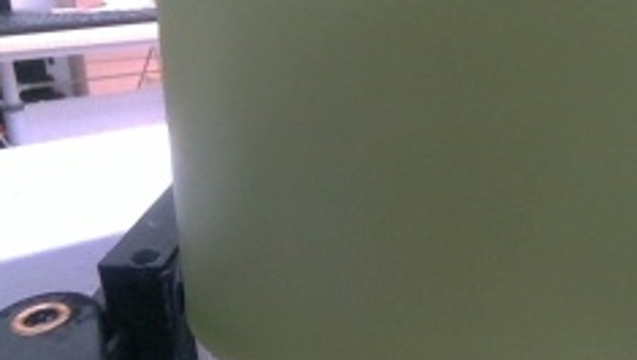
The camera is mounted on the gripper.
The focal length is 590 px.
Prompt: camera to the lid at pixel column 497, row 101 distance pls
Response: 4.0 centimeters

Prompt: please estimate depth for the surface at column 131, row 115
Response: 147.9 centimeters

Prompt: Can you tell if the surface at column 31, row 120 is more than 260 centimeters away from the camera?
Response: No

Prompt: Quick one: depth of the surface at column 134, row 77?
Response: 252.5 centimeters

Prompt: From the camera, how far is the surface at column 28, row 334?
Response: 6.4 centimeters

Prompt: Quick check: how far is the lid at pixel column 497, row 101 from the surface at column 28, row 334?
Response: 5.3 centimeters

